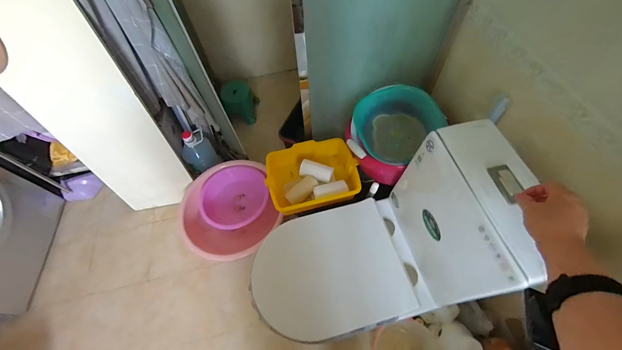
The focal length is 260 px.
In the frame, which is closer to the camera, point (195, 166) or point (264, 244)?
point (264, 244)

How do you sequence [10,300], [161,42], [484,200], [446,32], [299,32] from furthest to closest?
[10,300]
[161,42]
[446,32]
[299,32]
[484,200]

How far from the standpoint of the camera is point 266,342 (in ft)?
3.55

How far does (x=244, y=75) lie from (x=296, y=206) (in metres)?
1.32

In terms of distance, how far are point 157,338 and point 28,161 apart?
1.00 meters

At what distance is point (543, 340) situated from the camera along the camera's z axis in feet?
0.95

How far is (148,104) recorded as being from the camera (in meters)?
1.09

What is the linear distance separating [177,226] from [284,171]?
0.68 meters

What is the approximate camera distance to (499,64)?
26.66 inches

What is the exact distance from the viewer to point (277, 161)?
1.01m

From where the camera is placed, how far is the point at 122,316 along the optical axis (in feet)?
3.77

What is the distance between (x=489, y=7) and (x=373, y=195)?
60.3 cm

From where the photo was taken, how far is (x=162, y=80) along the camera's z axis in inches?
42.76

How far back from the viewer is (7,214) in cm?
115.5

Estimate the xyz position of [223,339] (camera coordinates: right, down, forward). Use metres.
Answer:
(-0.372, 0.696, 1.109)

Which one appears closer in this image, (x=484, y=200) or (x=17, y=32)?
(x=484, y=200)

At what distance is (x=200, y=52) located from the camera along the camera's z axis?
5.221 feet

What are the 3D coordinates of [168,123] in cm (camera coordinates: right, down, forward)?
(-68.4, -24.6, 125.6)

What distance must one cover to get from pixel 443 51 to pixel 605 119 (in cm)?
49.1

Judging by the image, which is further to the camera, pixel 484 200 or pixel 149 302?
pixel 149 302

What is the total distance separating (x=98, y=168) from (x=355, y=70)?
1.28 metres

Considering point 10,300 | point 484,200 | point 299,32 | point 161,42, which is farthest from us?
point 10,300

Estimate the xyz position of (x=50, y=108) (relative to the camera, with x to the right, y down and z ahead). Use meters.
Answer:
(-0.998, -0.255, 1.003)
